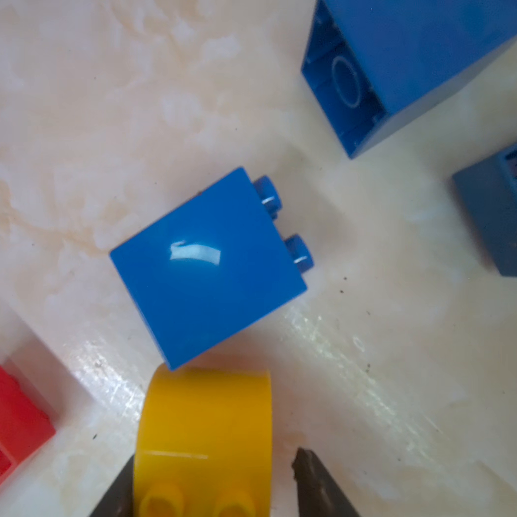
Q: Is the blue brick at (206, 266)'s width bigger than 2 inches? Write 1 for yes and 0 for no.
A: 0
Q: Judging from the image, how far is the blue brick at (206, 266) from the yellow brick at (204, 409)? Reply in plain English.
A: From the blue brick at (206, 266) to the yellow brick at (204, 409) it is 1.3 inches.
